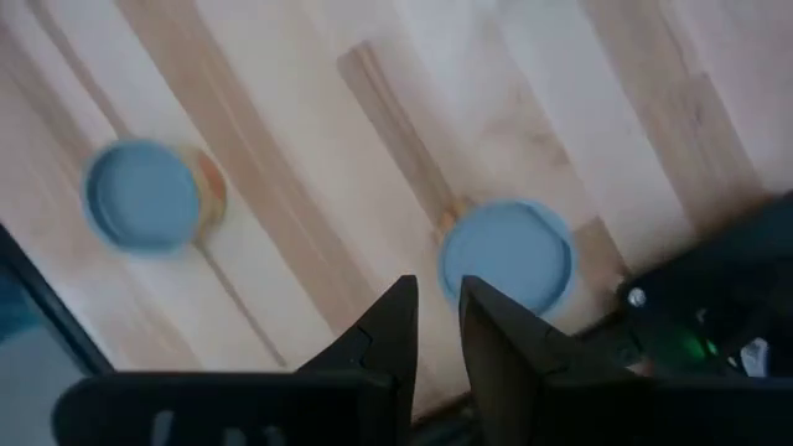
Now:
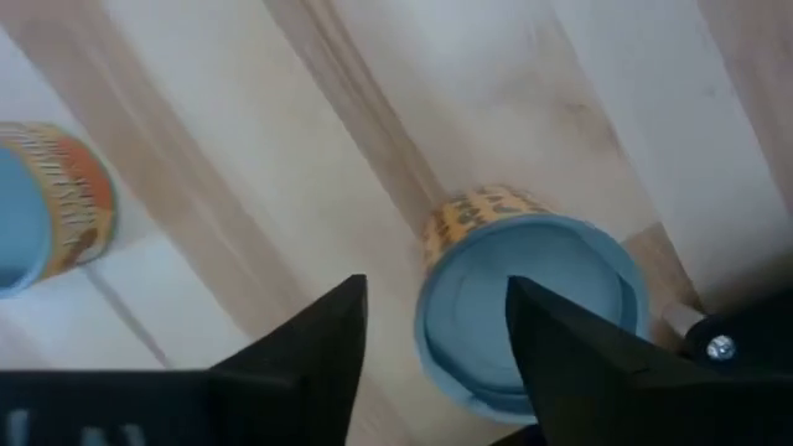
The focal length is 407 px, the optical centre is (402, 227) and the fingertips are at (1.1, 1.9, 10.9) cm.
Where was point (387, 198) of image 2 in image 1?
[414, 200]
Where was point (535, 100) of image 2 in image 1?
[513, 133]
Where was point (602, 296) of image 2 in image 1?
[550, 257]
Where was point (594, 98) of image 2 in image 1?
[552, 132]
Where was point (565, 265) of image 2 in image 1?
[528, 232]
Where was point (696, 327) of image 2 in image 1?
[622, 286]
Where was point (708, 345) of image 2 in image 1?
[628, 294]
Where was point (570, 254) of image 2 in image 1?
[531, 225]
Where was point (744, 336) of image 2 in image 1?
[651, 288]
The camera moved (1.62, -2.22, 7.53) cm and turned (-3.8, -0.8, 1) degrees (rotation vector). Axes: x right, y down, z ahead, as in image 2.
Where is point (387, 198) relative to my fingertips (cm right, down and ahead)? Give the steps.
In image 1: (414, 200)
Lens distortion: small
Without the rotation = (414, 200) rotated by (3.8, 0.8, -1) degrees = (419, 172)
Parallax in x = 419 − 387 = 32 px
Pixels from centre = 419 − 402 = 17 px
Depth = (focal length × move right − pixels from centre × move ahead) / parallax = (407 × 1.62 − 17 × 7.53) / 32 = (659.34 − 128.01) / 32 = 531.33 / 32 = 16.6 cm
Right of the camera = (x − centre x) × depth / focal length = (387 − 402) × 16.6 / 407 = -0.6 cm
Down from the camera = (y − centre y) × depth / focal length = (198 − 227) × 16.6 / 407 = -1.2 cm
From the fingertips = (right, down, depth) − fingertips = (-0.6, -1.2, 16.6) − (1.1, 1.9, 10.9) = (-1.7, -3.1, 5.7) cm
Would closing now pinch that exact spot? no
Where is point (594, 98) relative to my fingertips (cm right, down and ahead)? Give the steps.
In image 1: (552, 132)
Lens distortion: small
Without the rotation = (552, 132) rotated by (3.8, 0.8, -1) degrees = (559, 100)
Parallax in x = 559 − 594 = -35 px
Pixels from centre = 559 − 402 = 157 px
Depth = (focal length × move right − pixels from centre × move ahead) / parallax = (407 × 1.62 − 157 × 7.53) / (-35) = (659.34 − 1182.21) / (-35) = -522.87 / (-35) = 14.9 cm
Right of the camera = (x − centre x) × depth / focal length = (594 − 402) × 14.9 / 407 = 7.0 cm
Down from the camera = (y − centre y) × depth / focal length = (98 − 227) × 14.9 / 407 = -4.7 cm
From the fingertips = (right, down, depth) − fingertips = (7.0, -4.7, 14.9) − (1.1, 1.9, 10.9) = (5.9, -6.6, 4.0) cm
Would closing now pinch that exact spot? no
